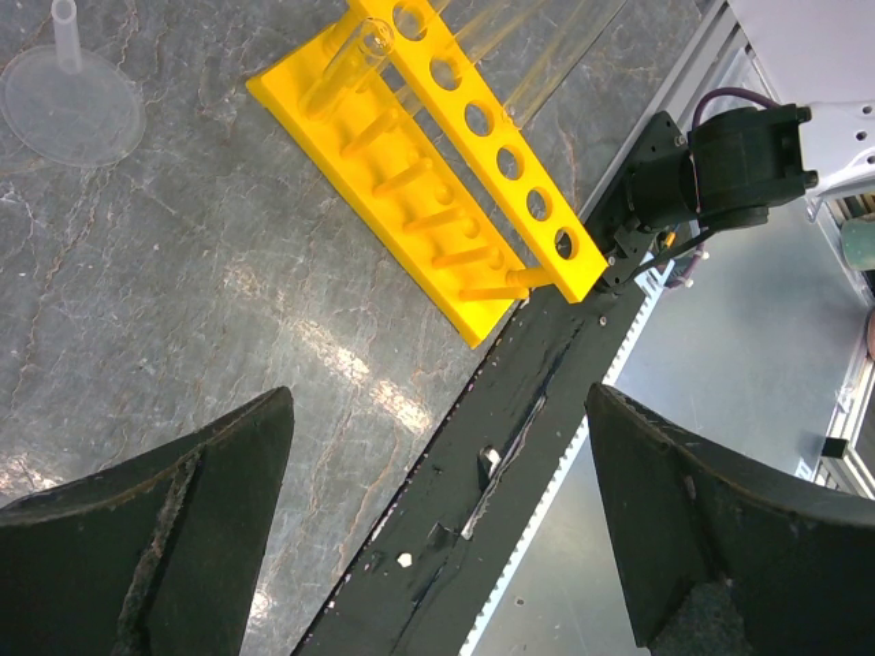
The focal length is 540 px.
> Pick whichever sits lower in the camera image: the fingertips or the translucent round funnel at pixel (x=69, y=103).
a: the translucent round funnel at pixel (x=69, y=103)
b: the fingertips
b
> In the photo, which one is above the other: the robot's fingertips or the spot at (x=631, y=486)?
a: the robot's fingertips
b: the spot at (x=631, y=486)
a
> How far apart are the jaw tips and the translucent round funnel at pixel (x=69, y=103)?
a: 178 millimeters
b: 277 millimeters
b
